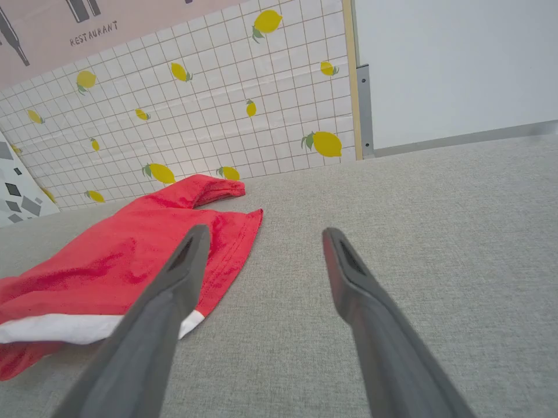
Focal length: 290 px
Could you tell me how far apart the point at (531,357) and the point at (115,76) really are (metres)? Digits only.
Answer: 1.047
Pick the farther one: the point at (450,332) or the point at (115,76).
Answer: point at (115,76)
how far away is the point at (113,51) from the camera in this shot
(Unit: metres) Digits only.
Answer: 0.793
